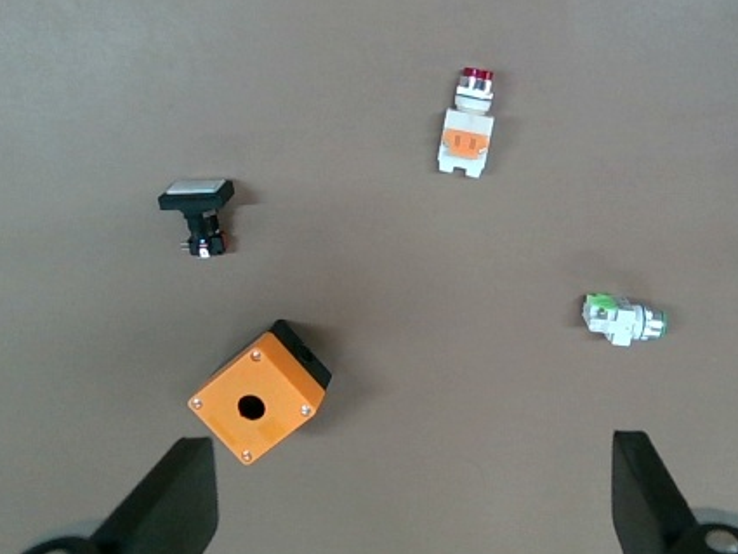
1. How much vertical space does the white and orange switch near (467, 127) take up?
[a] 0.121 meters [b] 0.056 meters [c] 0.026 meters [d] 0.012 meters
c
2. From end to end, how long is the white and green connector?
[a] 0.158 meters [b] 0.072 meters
b
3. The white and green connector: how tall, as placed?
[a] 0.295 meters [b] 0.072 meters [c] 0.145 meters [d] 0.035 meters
d
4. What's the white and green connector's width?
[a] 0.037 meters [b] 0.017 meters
a
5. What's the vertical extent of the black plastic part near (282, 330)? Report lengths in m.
0.023 meters
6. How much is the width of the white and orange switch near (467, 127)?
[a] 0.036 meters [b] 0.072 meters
a
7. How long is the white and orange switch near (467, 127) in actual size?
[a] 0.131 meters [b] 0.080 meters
b
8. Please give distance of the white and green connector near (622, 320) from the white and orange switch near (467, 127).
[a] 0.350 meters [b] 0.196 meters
b
